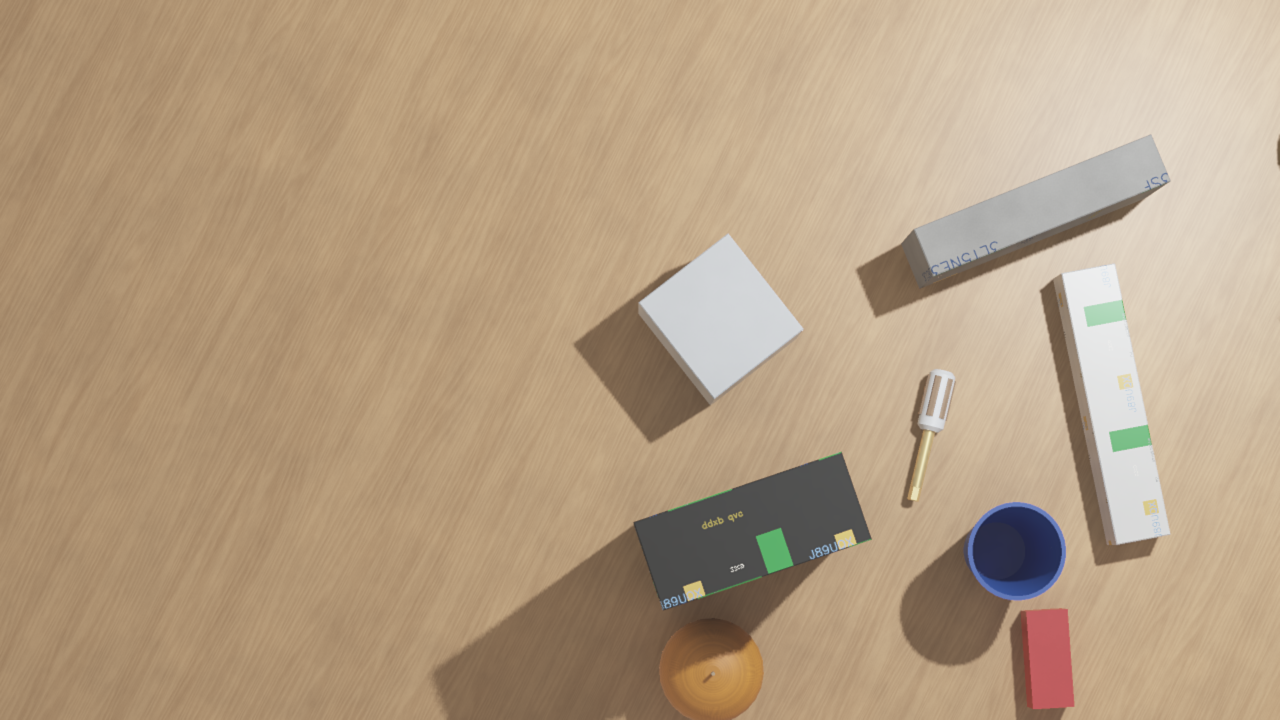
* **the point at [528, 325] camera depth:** 1.81m.
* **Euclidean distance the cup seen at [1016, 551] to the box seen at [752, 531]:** 0.29m.
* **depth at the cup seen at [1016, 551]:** 1.80m.
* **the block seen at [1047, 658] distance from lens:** 1.77m.
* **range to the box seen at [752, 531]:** 1.59m.
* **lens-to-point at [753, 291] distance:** 1.73m.
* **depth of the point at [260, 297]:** 1.82m.
